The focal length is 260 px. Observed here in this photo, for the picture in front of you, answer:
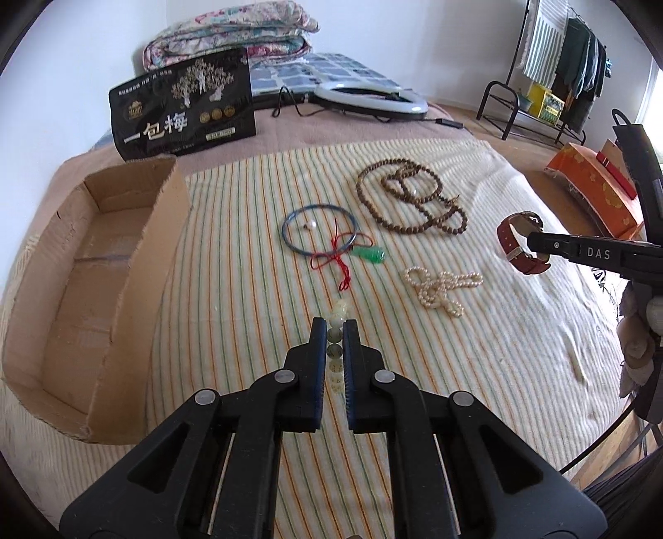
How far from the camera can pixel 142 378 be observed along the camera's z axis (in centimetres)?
13.3

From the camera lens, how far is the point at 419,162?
1.080 feet

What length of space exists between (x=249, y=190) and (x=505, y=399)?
325 mm

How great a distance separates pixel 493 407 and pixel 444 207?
22.0cm

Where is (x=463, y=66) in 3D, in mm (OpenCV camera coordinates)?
(992, -1480, 1321)

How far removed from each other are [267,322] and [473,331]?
168 mm

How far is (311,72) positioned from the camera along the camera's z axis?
73.2 centimetres

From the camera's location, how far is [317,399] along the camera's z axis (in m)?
0.07

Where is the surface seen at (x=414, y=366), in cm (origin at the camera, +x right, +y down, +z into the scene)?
(6.0, 7.6, 16.9)

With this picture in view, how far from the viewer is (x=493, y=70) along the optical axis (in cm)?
132.7

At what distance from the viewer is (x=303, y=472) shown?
0.396 ft

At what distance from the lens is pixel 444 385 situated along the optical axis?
160 mm

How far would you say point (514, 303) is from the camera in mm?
205

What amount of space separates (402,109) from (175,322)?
1.565 ft

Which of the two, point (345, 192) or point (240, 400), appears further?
point (345, 192)

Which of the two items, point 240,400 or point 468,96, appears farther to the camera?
point 468,96

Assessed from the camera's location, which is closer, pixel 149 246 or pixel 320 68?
pixel 149 246

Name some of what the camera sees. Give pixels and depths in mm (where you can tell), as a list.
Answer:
- orange box (596, 191)
- black snack bag (182, 107): 284 mm
- ring light (367, 97)
- pearl strand (440, 290)
- blue bangle (318, 227)
- brown wooden bead necklace (407, 198)
